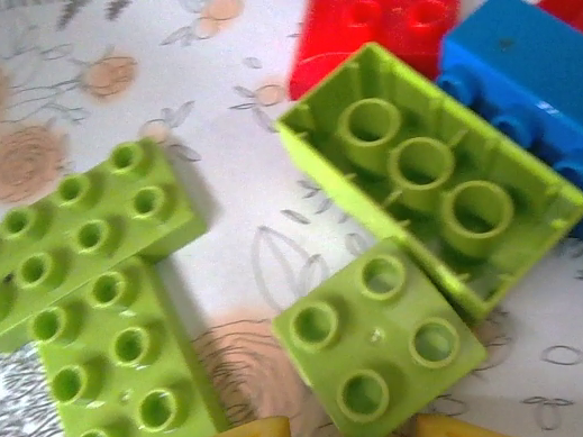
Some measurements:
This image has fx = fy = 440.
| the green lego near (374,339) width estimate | 31 mm |
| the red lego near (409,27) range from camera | 107 mm |
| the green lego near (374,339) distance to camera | 85 mm |
